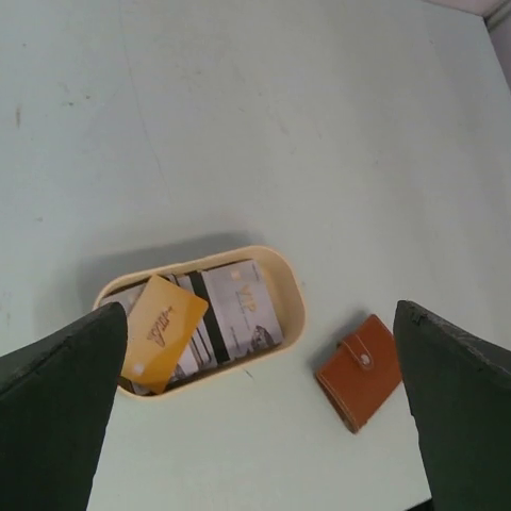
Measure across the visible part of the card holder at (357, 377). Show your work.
True span ≈ 7.6 cm
Opposite edges: (337, 347), (387, 397)
Span in the image = sqrt((387 - 337)^2 + (397 - 347)^2) = 71 px
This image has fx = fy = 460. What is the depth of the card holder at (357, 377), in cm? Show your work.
Depth = focal length * true span / span in the image = 460 * 7.6 / 71 = 49.2 cm
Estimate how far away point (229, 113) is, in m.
0.520
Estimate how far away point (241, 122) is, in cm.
52.3
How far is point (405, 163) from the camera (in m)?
0.627
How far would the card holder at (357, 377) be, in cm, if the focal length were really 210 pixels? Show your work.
Depth = focal length * true span / span in the image = 210 * 7.6 / 71 = 22.5 cm
